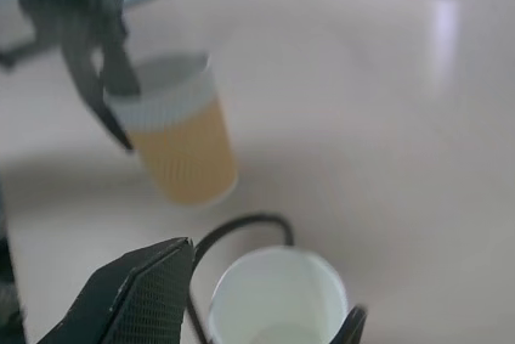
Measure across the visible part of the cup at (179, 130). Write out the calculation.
True size ≈ 6.3 cm
Edges: (132, 143), (223, 119)
Size in pixels = √((223 − 132)² + (143 − 119)²) = 94 px
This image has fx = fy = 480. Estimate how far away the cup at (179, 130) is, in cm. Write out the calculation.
Depth = focal length × true size ÷ size in pixels = 480 × 6.3 ÷ 94 = 32.2 cm
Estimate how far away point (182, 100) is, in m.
0.296
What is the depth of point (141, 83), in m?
0.295
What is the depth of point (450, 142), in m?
0.457
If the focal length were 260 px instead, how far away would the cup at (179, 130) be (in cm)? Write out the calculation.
Depth = focal length × true size ÷ size in pixels = 260 × 6.3 ÷ 94 = 17.4 cm
